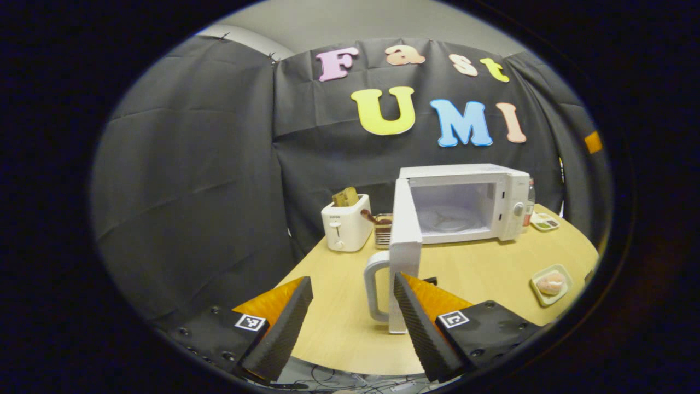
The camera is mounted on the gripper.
Compared with the point at (434, 264), is the point at (311, 271) farther from the camera?
yep
Checking: how far is the toaster at (346, 223) from my camera right now, in inches? Digits only.
22.2
Less than 10 inches from the camera: is that where the point at (458, 172) is?
nope
Let me know the depth of the point at (205, 241). I need it in inches. Digits only.
22.4
Taking 49 inches as the threshold, is the point at (353, 137) beyond it from the camera?
nope
